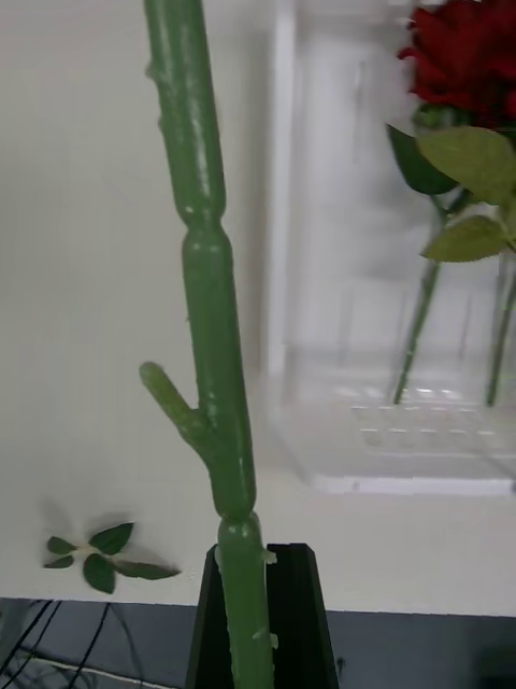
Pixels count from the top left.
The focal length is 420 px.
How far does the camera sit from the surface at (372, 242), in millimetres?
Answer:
Maybe 365 mm.
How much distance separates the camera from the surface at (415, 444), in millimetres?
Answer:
345 mm.
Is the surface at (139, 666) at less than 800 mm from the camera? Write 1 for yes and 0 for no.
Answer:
0
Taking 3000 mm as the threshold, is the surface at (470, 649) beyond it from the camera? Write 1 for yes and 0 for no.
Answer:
0
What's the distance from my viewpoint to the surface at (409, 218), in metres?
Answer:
The camera is 0.358 m from the surface at (409, 218).
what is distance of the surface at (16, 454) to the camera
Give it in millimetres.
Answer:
439 mm, roughly.
